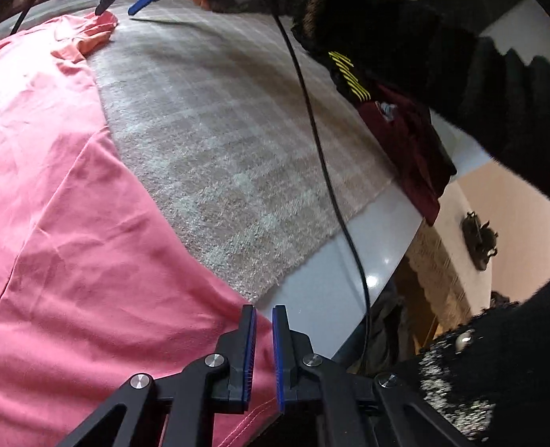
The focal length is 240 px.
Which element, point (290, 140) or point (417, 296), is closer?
point (290, 140)

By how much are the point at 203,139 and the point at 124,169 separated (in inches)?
2.52

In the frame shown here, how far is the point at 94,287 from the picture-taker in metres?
0.093

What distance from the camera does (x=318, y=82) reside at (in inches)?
12.05

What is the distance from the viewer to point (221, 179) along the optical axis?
0.160 metres

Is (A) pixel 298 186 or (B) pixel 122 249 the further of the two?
(A) pixel 298 186

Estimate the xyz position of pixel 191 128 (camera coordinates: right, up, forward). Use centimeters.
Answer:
(-6.1, 7.3, 16.7)

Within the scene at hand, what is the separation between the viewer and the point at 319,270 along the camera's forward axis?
0.544 feet

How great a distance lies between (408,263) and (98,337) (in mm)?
850

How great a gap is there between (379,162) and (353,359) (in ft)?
1.285

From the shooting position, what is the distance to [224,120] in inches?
7.31

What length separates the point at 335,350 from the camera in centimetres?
14.5

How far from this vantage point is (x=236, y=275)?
5.38 inches

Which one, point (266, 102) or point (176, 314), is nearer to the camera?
point (176, 314)

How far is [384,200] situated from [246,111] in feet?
0.546

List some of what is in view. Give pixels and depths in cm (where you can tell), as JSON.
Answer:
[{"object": "checked blanket", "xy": [222, 137], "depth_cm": 17.6}, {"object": "pink shirt", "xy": [51, 224]}, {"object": "black cable", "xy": [328, 182]}, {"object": "white bed", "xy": [322, 296], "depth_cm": 15.8}, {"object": "dark red garment", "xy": [409, 149], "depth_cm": 28.3}, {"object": "sleeve", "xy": [97, 29]}]

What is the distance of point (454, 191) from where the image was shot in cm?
91.7

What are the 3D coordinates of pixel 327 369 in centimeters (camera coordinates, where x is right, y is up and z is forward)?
(1.8, -4.7, 6.9)
